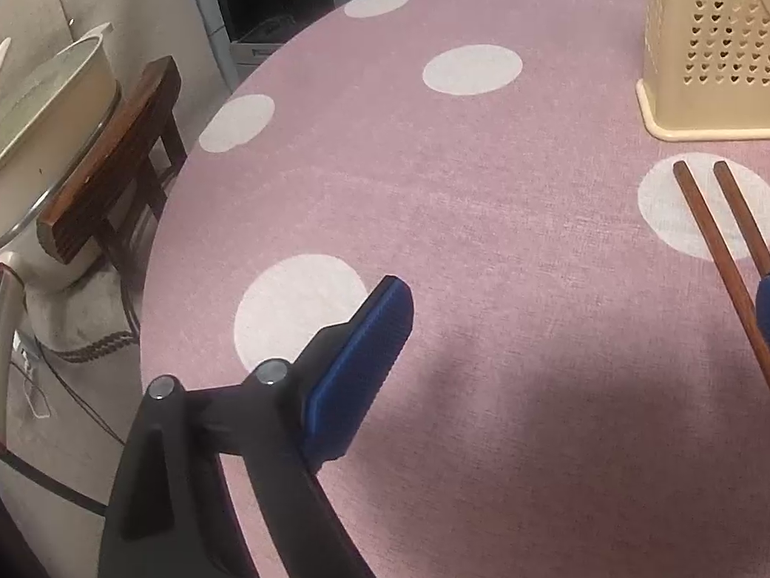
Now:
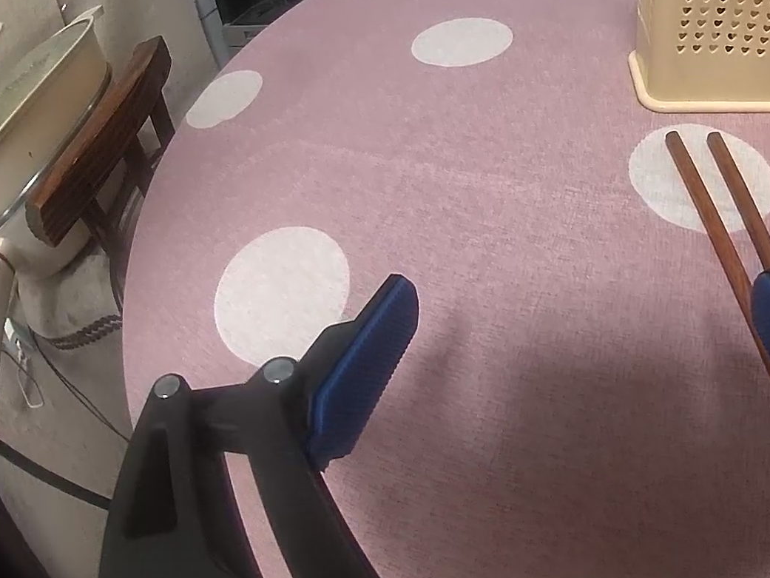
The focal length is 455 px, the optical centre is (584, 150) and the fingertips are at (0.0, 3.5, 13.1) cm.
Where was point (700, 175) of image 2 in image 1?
[707, 203]
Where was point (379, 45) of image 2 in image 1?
[390, 70]
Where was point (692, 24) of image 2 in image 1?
[699, 56]
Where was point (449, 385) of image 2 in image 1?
[467, 408]
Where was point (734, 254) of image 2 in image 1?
[739, 281]
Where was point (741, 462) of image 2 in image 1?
[745, 478]
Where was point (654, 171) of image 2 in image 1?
[662, 200]
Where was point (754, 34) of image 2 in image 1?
[759, 64]
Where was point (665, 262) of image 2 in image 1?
[673, 289]
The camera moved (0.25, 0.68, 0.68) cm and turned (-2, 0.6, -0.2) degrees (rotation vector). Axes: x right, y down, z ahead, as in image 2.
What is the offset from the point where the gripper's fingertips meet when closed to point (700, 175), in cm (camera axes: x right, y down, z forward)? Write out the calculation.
Match in image 1: (707, 203)
Lens distortion: too large to triangulate
Depth ≈ 20.8 cm
Right of the camera ≈ 5.5 cm
Down from the camera ≈ 1.1 cm
From the fingertips = (right, down, depth) − fingertips = (5.5, 1.1, 20.8) − (0.0, 3.5, 13.1) = (5.5, -2.4, 7.7) cm
Between the fingers? no
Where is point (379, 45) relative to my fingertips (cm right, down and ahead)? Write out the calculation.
Match in image 1: (390, 70)
Lens distortion: too large to triangulate
Depth ≈ 29.5 cm
Right of the camera ≈ -14.6 cm
Down from the camera ≈ -7.5 cm
From the fingertips = (right, down, depth) − fingertips = (-14.6, -7.5, 29.5) − (0.0, 3.5, 13.1) = (-14.6, -11.0, 16.4) cm
Between the fingers? no
